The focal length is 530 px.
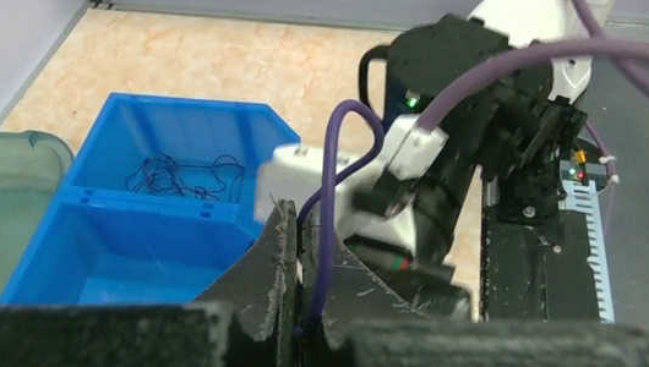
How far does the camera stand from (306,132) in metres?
0.741

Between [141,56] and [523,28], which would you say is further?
[141,56]

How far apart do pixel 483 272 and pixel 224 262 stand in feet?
0.959

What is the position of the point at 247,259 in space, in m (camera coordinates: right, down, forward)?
(-0.015, 0.014, 0.101)

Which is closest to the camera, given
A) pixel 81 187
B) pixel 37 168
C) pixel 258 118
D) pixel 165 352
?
pixel 165 352

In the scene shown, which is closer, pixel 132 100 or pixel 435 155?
pixel 435 155

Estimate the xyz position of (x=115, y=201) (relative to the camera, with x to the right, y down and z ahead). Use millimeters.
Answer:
(-220, 18, 549)

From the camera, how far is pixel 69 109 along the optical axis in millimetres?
787

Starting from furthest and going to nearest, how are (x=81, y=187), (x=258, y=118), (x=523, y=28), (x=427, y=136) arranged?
(x=258, y=118) > (x=81, y=187) > (x=523, y=28) > (x=427, y=136)

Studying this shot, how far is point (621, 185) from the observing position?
666 mm

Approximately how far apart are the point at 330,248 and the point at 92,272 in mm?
593

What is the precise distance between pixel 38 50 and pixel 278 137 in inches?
19.97

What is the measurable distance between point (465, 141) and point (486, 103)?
0.93 inches

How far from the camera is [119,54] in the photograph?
0.856m

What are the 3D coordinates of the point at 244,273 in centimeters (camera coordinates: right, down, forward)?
(-1.4, 1.6, 9.4)

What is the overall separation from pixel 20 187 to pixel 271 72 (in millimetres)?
393

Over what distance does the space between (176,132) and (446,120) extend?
0.474 metres

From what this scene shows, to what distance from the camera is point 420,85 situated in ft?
0.845

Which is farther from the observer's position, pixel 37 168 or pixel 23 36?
pixel 23 36

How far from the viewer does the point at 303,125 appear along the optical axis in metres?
0.749

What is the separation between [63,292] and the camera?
0.573 m

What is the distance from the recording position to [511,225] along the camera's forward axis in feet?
2.103

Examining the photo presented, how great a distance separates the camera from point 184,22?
898 millimetres
